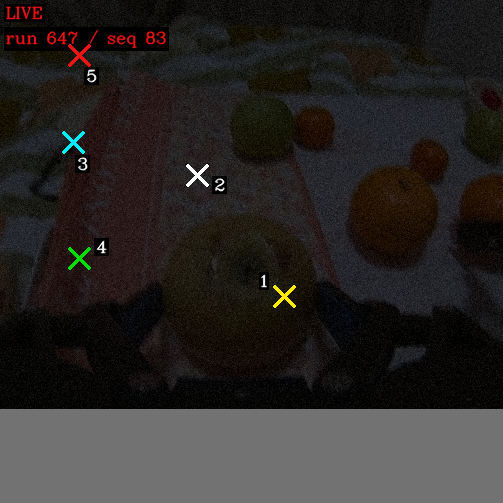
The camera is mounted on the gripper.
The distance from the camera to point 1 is 12 cm.
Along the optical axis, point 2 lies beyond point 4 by 7 cm.
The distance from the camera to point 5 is 78 cm.
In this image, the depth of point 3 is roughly 60 cm.
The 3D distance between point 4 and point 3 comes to 52 cm.
